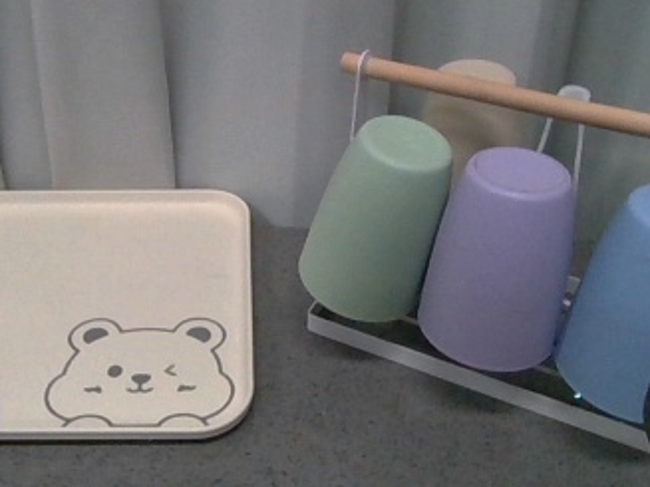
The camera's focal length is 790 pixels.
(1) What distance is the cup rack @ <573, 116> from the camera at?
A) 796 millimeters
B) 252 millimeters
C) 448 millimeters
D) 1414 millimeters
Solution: C)
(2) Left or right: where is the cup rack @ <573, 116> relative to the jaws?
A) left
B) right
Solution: B)
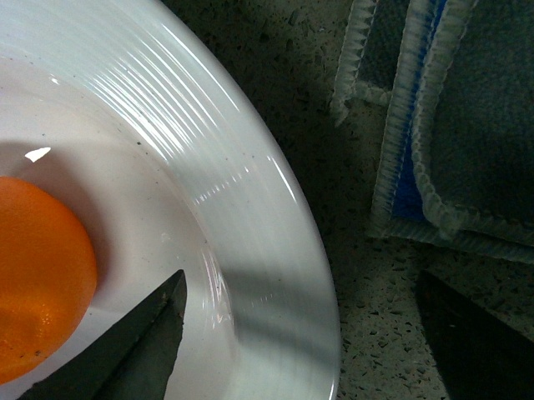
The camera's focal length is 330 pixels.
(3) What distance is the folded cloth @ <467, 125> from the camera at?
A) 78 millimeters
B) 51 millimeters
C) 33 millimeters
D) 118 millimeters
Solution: A)
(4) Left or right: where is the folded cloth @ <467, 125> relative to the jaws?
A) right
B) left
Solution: A)
